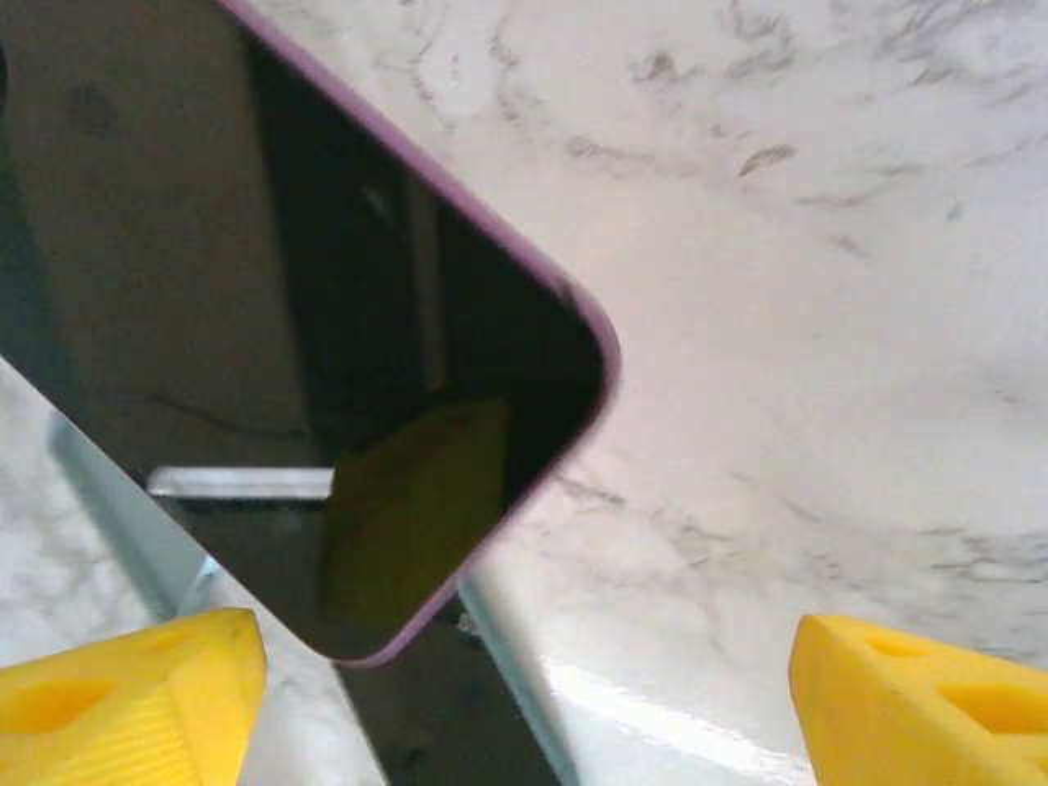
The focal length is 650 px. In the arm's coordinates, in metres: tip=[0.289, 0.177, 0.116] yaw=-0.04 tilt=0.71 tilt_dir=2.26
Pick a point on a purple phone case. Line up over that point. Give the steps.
Purple phone case: pixel (339, 99)
Going straight down, the gripper lands at: (709, 549)
Offset right in the picture ~ -0.011 m
Offset up in the picture ~ 0.072 m
Picture right, in the arm's axes = (cos(yaw), sin(yaw)) = (cos(-0.04), sin(-0.04)) = (0.999, -0.040)
Picture up, in the arm's axes = (-sin(yaw), cos(yaw)) = (0.040, 0.999)
Move = offset right * picture right + offset up * picture up = -0.011 * (0.999, -0.040) + 0.072 * (0.040, 0.999) = (-0.008, 0.072) m
Goal = tip + move = (0.289, 0.177) + (-0.008, 0.072) = (0.281, 0.249) m
Length of the move = sqrt((-0.008)**2 + 0.072**2) = 0.072 m
Lined up already (within 0.02 m)? 0.072 >= 0.02, so no
